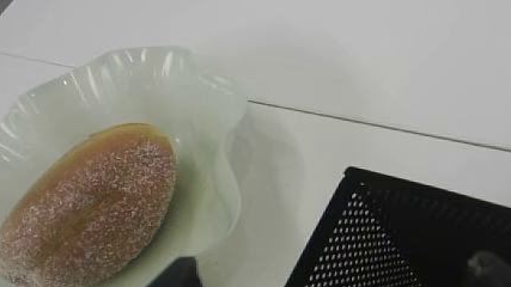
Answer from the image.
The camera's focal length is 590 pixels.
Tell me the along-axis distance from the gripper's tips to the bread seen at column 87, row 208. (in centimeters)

16.6 cm

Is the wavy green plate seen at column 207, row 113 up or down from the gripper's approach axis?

down

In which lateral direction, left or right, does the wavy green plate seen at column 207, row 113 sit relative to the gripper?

left

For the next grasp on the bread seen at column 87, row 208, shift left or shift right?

left

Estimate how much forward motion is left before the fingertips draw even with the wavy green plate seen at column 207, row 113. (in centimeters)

22.4 cm

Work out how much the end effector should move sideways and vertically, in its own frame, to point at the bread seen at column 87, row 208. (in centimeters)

12.1 cm left and 8.0 cm down

